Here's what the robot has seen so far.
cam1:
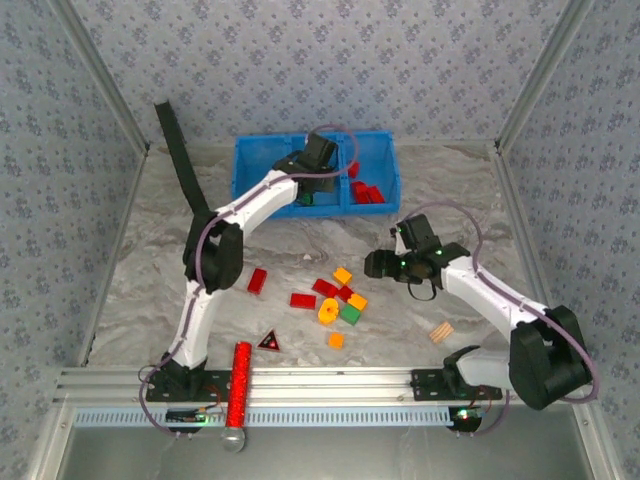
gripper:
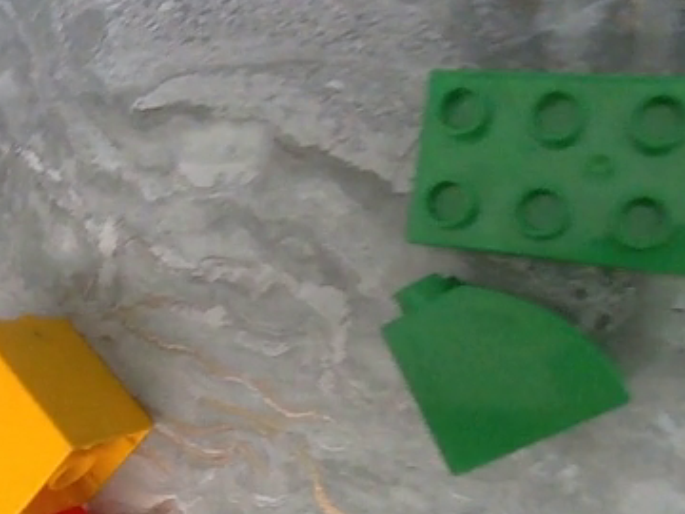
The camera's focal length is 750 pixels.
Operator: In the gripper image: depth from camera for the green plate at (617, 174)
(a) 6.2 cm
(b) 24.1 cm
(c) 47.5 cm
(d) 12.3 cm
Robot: (d) 12.3 cm
